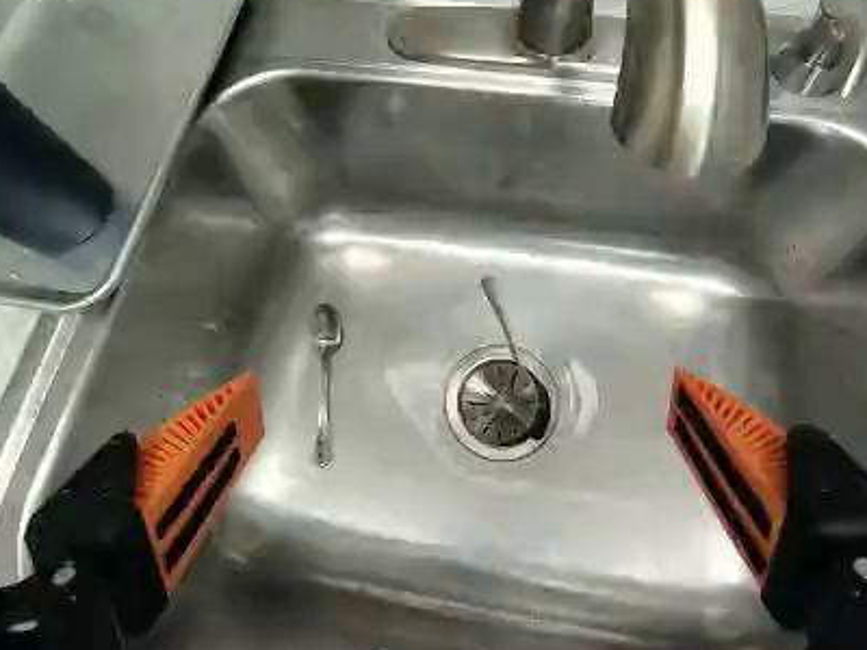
### What horizontal direction, left or right, takes the faucet to the metal tray at (105,33) in this picture?
A. right B. left
B.

### Determine whether the faucet is down or up from the sink basin at (523,590) in the image.
A. down B. up
B.

### Considering the location of the drain at (499,406), what displacement along the camera's left/right, up/down and forward/back would the faucet at (692,72) need to reach it?
A. 3 centimeters left, 20 centimeters down, 36 centimeters forward B. 3 centimeters right, 20 centimeters down, 36 centimeters forward C. 3 centimeters left, 20 centimeters up, 36 centimeters forward D. 3 centimeters right, 20 centimeters up, 36 centimeters forward
A.

